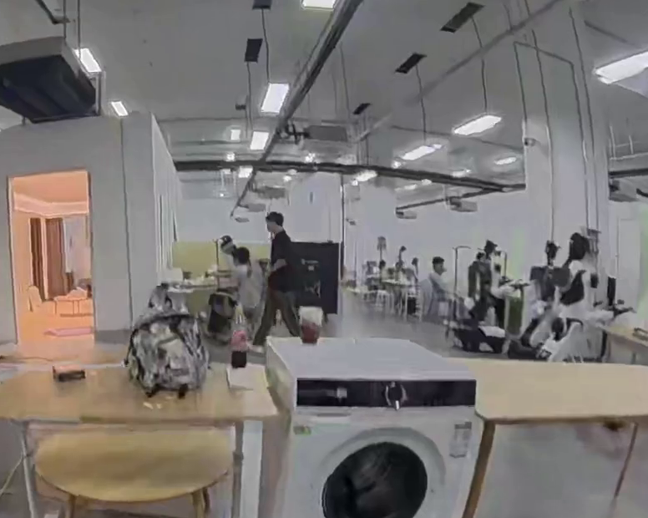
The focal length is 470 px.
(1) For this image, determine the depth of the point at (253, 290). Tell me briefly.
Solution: It's about 5.95 m away.
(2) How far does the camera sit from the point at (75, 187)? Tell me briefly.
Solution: Its depth is about 6.01 m.
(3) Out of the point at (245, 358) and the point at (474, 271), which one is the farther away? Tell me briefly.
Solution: The point at (474, 271) is more distant.
